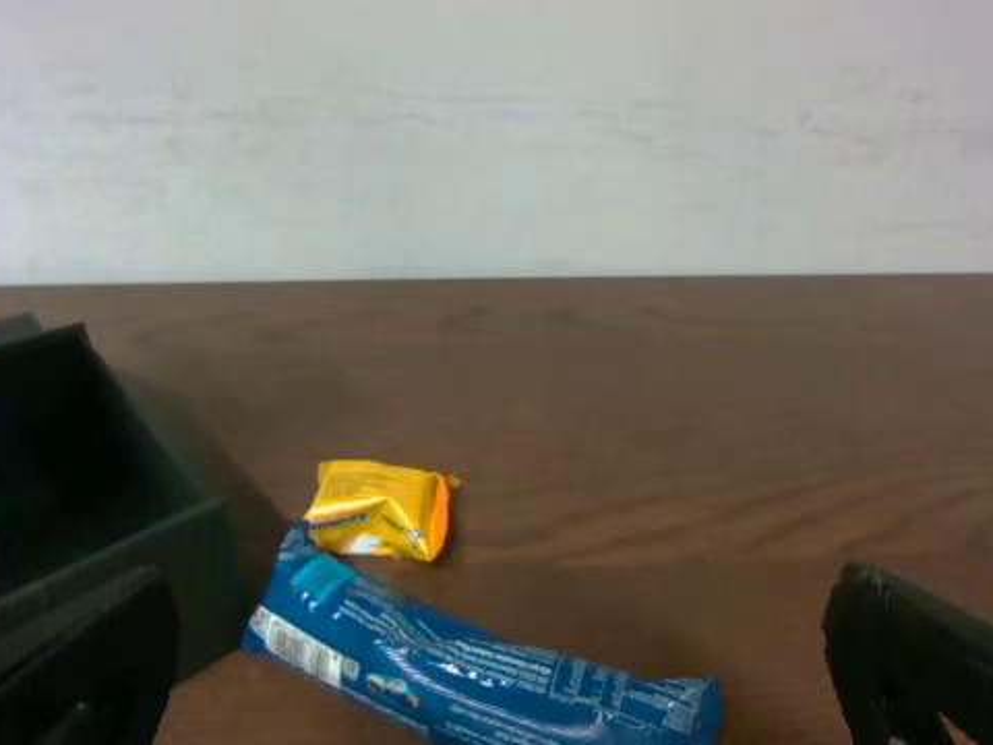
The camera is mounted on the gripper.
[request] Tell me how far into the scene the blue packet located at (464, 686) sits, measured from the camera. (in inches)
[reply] 8.8 in.
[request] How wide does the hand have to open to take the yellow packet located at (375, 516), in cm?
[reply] I'd say 4.1 cm.
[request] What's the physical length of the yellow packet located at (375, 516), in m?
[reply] I'd put the yellow packet located at (375, 516) at 0.062 m.
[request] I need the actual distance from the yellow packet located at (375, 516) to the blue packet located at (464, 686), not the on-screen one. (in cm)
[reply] Roughly 10.4 cm.
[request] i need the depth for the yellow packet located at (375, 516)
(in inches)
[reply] 12.1 in or so.
